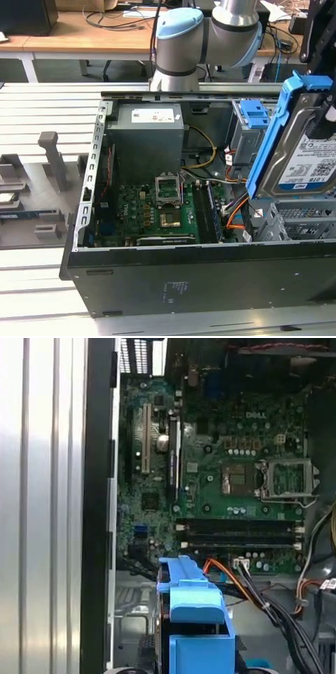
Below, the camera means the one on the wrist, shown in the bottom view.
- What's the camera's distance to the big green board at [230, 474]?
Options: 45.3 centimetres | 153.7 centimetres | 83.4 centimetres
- 45.3 centimetres
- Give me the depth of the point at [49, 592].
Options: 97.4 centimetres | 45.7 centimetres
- 45.7 centimetres
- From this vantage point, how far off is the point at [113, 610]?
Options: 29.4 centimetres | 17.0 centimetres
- 29.4 centimetres
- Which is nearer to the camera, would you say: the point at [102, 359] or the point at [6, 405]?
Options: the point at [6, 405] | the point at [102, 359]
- the point at [102, 359]
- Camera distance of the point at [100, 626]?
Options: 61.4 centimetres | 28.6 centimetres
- 28.6 centimetres
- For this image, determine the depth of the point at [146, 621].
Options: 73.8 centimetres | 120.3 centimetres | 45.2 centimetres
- 45.2 centimetres
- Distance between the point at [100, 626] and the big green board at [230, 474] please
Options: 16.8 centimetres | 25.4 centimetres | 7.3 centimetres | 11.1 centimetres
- 25.4 centimetres
